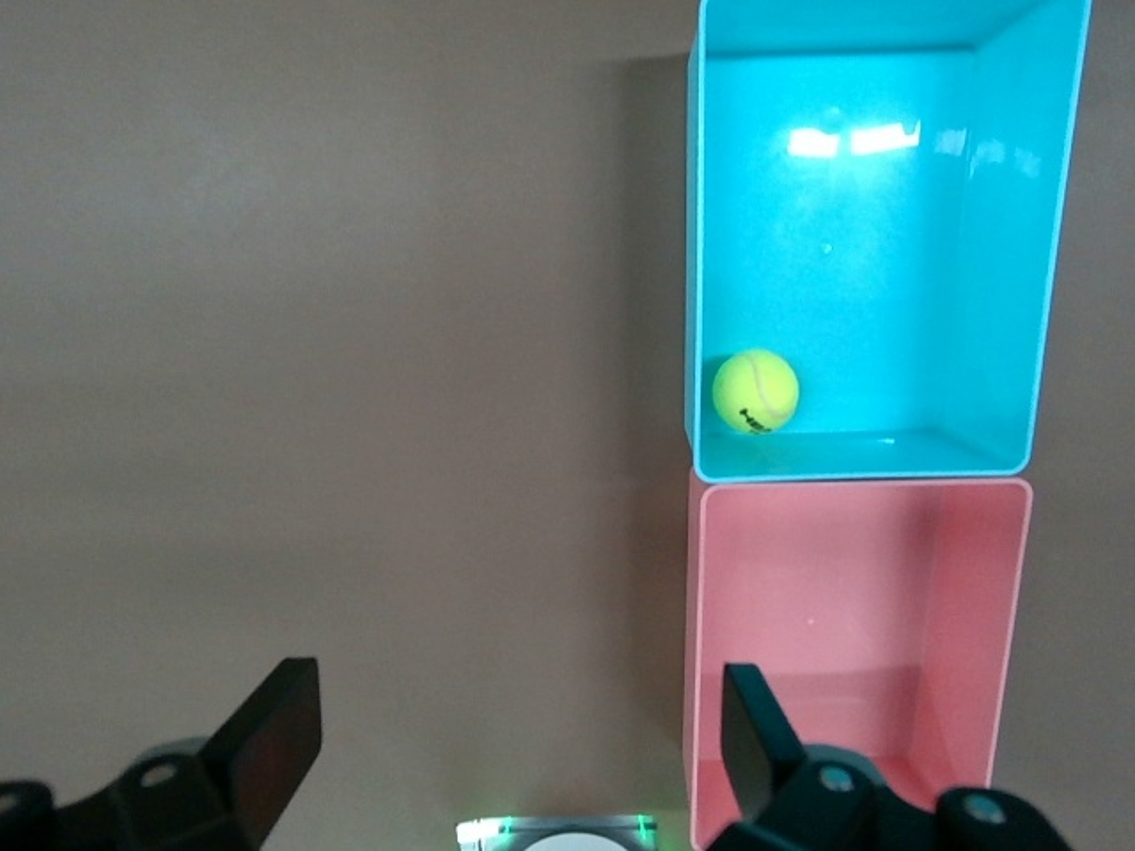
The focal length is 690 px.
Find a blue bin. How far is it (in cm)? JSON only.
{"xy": [880, 142], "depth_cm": 53.2}
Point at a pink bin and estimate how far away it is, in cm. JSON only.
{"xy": [869, 593], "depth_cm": 61.6}
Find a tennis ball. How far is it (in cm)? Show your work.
Position in the image: (754, 385)
Endpoints: (713, 391), (798, 391)
Span in the image = 798 − 713 = 85 px
Physical span ≈ 6.4 cm
Depth = focal length × physical span ÷ span in the image = 690 × 6.4 ÷ 85 = 52.0 cm
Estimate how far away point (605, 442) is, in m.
0.584
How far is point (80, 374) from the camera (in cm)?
56.9
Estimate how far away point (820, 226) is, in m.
0.546
